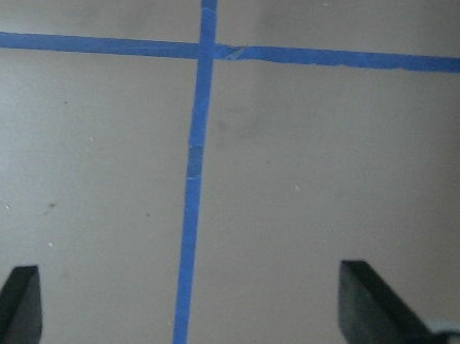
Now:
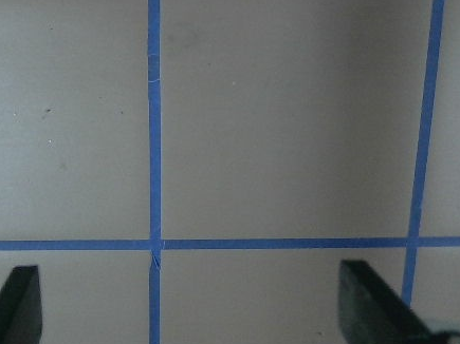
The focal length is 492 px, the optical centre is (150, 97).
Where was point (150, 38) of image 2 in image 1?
[195, 124]
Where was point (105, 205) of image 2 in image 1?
[116, 329]
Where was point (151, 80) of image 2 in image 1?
[191, 177]
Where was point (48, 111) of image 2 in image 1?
[52, 206]
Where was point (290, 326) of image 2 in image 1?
out of view
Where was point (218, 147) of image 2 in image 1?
[269, 267]
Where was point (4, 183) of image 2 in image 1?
out of view
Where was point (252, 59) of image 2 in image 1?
[324, 160]
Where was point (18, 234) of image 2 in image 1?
out of view
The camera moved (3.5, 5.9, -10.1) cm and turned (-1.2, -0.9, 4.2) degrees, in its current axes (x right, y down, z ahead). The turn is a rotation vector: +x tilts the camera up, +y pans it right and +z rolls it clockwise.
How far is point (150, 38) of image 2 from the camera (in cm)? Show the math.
Match in image 1: (195, 124)
Lens distortion: small
Corrected for the turn = (195, 124) rotated by (1.2, 0.9, -4.2) degrees = (204, 110)
Disparity in y = 110 - 38 = 72 px
Pixels from centre = 110 - 97 = 13 px
Depth = (focal length * move down - pixels from centre * move ahead) / disparity = (492 * 5.9 - 13 * (-10.1)) / 72 = (2902.8 - (-131.3)) / 72 = 3034.1 / 72 = 42.1 cm
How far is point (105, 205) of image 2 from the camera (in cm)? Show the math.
Match in image 1: (116, 329)
Lens distortion: small
Corrected for the turn = (116, 329) rotated by (1.2, 0.9, -4.2) degrees = (141, 318)
Disparity in y = 318 - 205 = 113 px
Pixels from centre = 318 - 97 = 221 px
Depth = (focal length * move down - pixels from centre * move ahead) / disparity = (492 * 5.9 - 221 * (-10.1)) / 113 = (2902.8 - (-2232.1)) / 113 = 5134.9 / 113 = 45.4 cm
